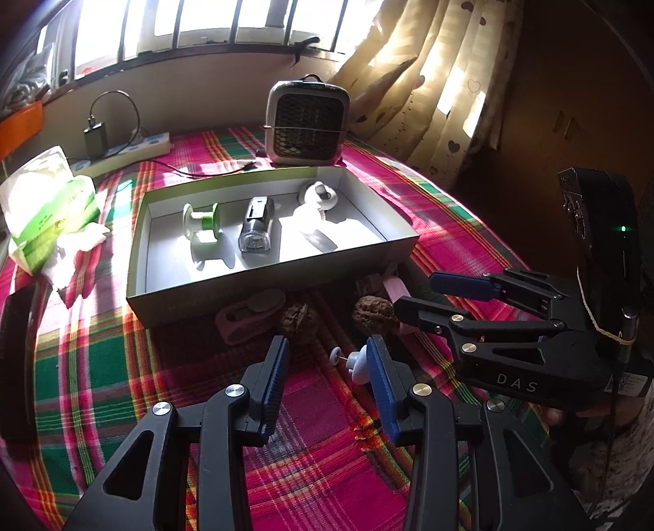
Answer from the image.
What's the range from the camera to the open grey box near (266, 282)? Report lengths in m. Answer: 0.168 metres
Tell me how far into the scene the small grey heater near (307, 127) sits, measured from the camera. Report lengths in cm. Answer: 30.7 centimetres
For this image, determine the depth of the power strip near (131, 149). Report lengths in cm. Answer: 30.4 centimetres
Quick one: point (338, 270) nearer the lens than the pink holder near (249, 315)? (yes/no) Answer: no
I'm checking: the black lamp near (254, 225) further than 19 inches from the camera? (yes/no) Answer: no
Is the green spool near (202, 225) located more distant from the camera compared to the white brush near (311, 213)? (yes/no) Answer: no
